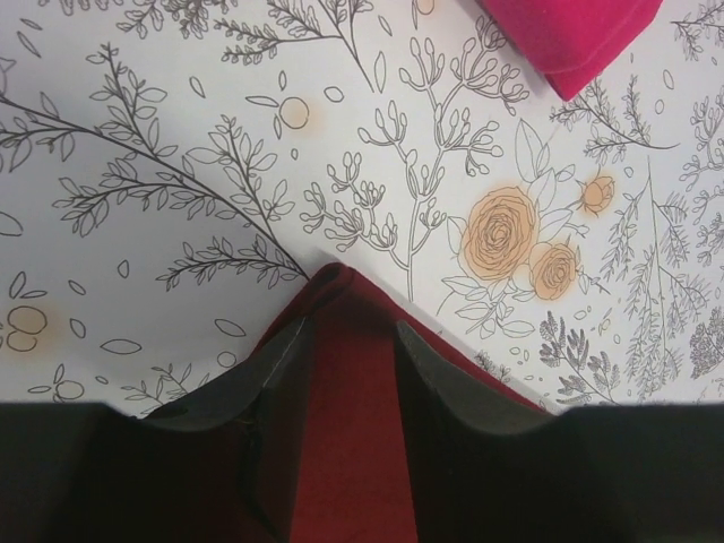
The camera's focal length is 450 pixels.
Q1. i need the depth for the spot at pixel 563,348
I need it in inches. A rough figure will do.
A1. The distance between the camera and the spot at pixel 563,348 comes out to 9 inches.

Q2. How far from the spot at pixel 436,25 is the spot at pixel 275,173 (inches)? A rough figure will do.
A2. Going straight from the spot at pixel 275,173 to the spot at pixel 436,25 covers 3 inches.

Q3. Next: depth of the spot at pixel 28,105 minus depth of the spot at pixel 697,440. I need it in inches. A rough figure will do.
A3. Relative to the camera, the spot at pixel 28,105 is deeper than the spot at pixel 697,440 by 3 inches.

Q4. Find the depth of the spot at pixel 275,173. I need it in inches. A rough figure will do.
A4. The z-distance from the camera to the spot at pixel 275,173 is 5 inches.

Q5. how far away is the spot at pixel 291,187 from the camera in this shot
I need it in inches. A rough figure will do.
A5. The spot at pixel 291,187 lies at roughly 5 inches from the camera.

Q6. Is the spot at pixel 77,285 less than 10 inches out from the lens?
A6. Yes.

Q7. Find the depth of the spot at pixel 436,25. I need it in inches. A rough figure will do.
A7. Looking through the camera, the spot at pixel 436,25 is about 6 inches away.

